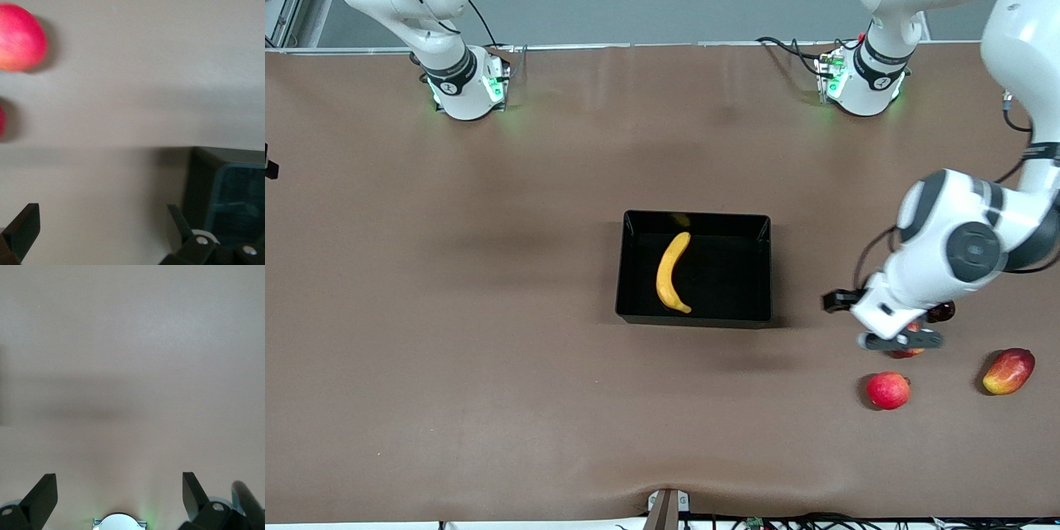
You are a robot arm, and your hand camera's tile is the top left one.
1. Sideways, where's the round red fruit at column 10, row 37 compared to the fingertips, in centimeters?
10.4 centimeters to the left.
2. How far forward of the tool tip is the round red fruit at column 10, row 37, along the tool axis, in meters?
Around 0.078 meters.
